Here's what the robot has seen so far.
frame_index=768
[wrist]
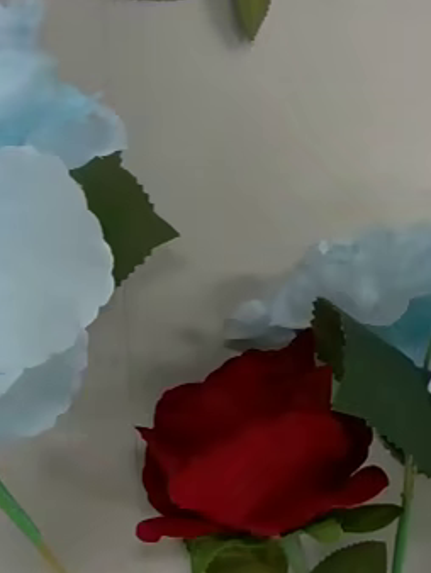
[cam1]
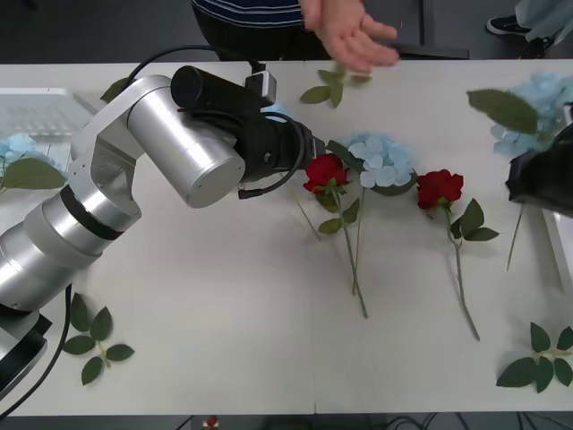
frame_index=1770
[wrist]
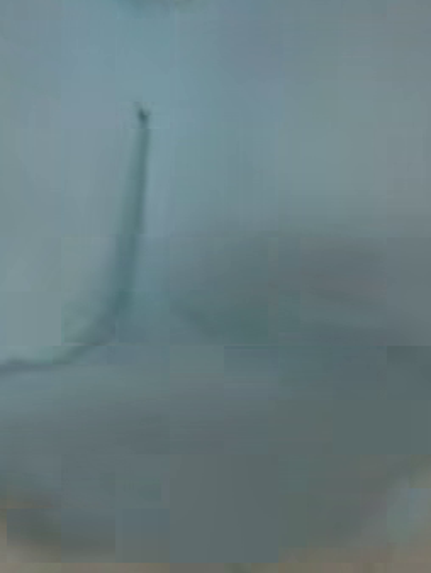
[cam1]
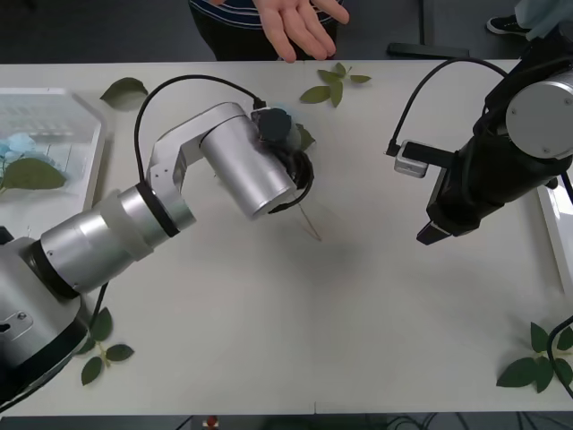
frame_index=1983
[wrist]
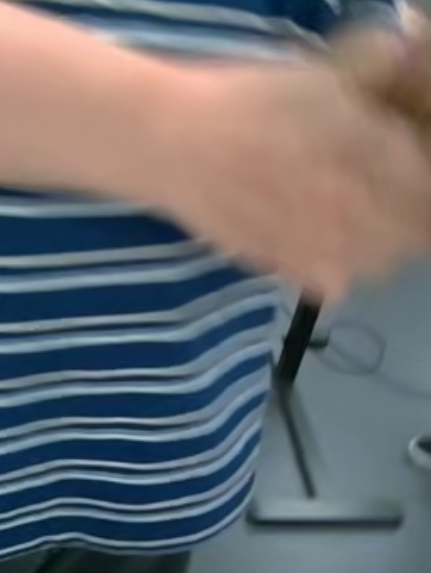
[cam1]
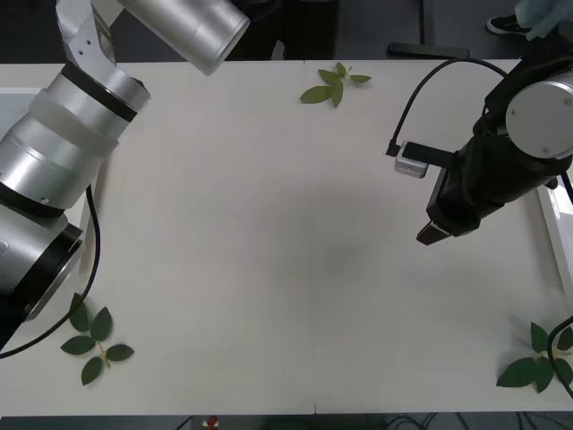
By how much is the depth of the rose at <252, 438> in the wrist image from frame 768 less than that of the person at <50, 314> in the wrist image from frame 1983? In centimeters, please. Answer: 16.1 cm
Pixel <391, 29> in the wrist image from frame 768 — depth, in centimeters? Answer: Approx. 34.7 cm
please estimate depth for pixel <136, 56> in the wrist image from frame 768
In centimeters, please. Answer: Approx. 28.7 cm
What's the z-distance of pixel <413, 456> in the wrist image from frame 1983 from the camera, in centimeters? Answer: Approx. 174.5 cm
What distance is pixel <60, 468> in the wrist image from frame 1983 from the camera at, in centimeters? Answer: Approx. 42.6 cm
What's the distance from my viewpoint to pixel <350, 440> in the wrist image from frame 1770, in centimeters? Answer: Approx. 17.9 cm
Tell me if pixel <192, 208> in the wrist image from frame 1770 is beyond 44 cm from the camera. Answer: No
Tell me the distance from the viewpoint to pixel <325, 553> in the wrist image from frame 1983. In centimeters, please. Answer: Approx. 145.5 cm
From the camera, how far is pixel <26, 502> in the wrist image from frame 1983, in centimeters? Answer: Approx. 43.3 cm
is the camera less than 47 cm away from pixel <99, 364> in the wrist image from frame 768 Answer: Yes
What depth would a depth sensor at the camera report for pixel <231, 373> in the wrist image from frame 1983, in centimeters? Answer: Approx. 43.2 cm
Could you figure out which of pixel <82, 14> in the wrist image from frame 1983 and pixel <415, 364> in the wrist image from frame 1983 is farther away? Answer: Pixel <415, 364> in the wrist image from frame 1983
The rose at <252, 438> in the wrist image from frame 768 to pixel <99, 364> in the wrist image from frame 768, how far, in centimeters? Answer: Approx. 8.1 cm
